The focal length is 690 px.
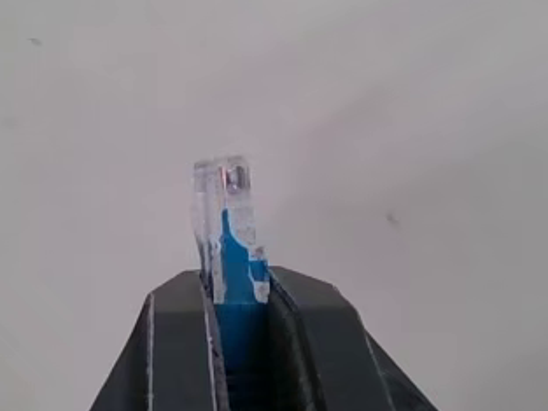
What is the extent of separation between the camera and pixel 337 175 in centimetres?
15.2

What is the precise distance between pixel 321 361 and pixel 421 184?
8.4 cm

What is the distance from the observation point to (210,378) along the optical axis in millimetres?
68

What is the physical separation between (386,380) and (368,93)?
0.097 meters

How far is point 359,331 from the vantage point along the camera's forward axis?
0.077 m

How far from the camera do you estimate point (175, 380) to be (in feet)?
0.220

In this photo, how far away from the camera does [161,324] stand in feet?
0.244

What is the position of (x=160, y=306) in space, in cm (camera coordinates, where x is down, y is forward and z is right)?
(1.2, 7.8, -1.3)

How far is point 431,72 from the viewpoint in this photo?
15.7 cm

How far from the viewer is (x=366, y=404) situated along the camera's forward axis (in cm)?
6.8

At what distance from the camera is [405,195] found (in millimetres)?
148

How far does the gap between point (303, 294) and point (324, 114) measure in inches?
3.14

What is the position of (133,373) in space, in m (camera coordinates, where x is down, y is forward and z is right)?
(0.017, 0.069, -0.014)
